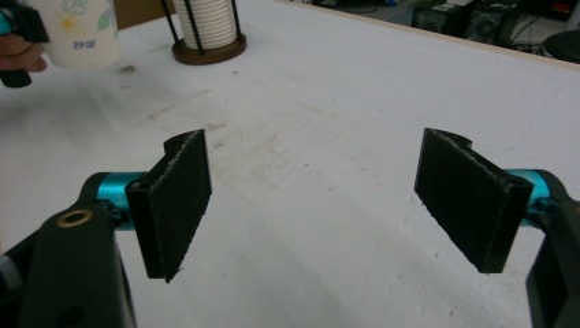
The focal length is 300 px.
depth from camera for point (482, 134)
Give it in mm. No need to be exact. 253 mm
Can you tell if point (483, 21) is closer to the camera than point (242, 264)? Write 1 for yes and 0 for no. 0
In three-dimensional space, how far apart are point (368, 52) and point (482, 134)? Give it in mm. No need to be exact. 193 mm
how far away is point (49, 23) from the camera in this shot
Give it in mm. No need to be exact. 215 mm
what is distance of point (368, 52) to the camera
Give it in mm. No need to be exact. 390 mm
